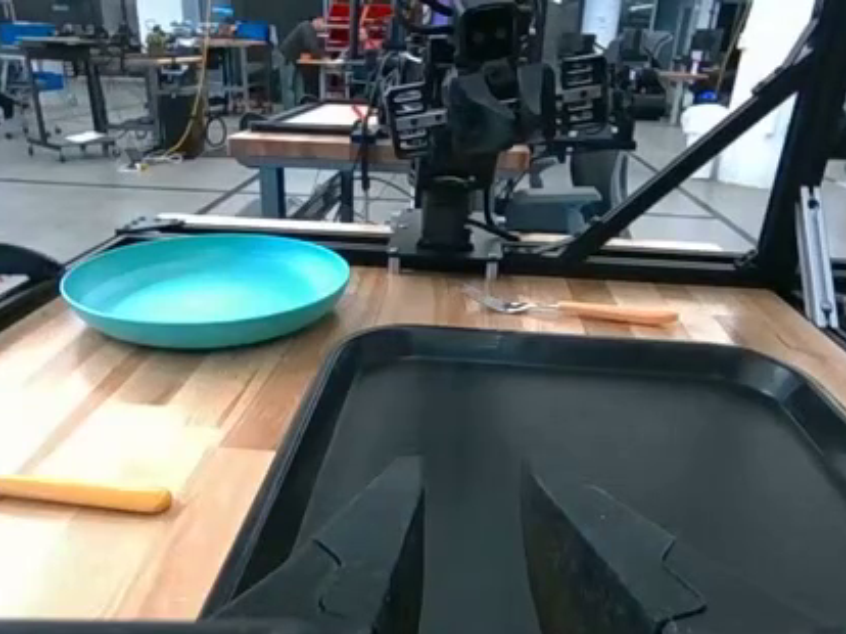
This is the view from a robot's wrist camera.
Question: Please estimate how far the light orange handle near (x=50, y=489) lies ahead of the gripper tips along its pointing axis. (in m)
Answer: Around 0.221 m

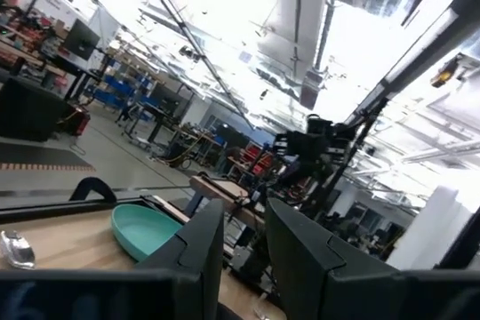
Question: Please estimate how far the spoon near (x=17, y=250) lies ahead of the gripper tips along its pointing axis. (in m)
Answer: Around 0.224 m

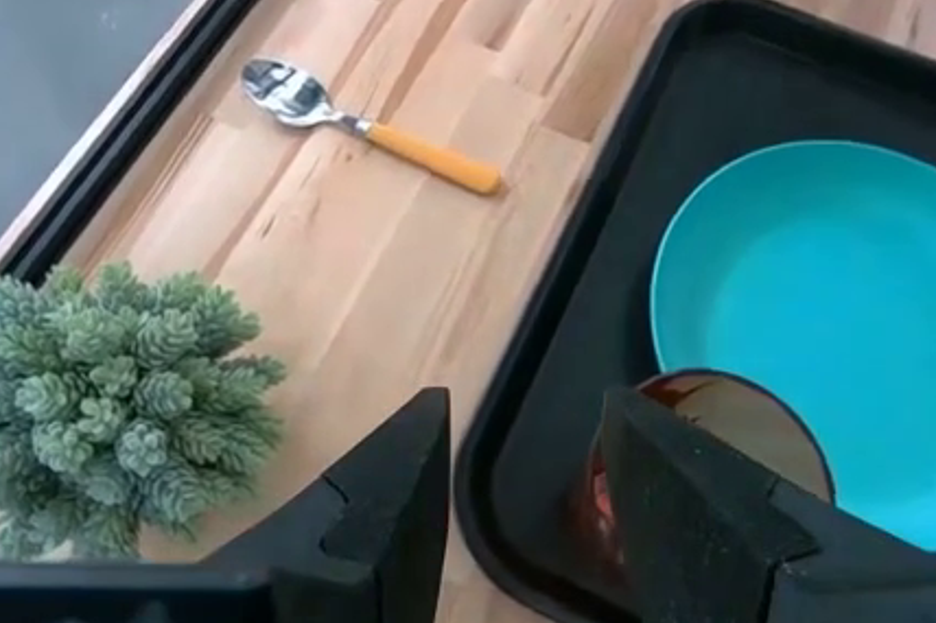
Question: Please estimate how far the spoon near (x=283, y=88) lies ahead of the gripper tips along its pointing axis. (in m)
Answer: Around 0.419 m

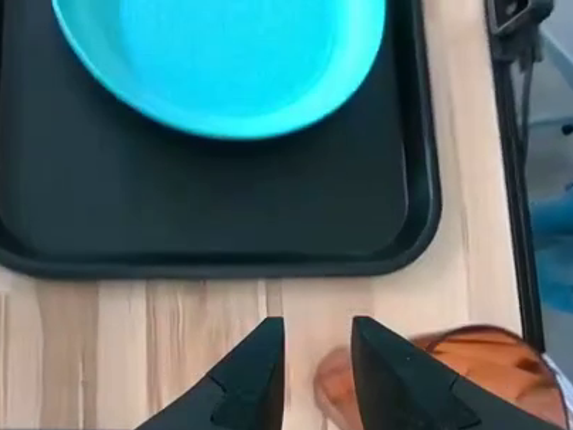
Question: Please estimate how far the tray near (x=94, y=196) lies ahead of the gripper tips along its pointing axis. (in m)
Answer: Around 0.232 m

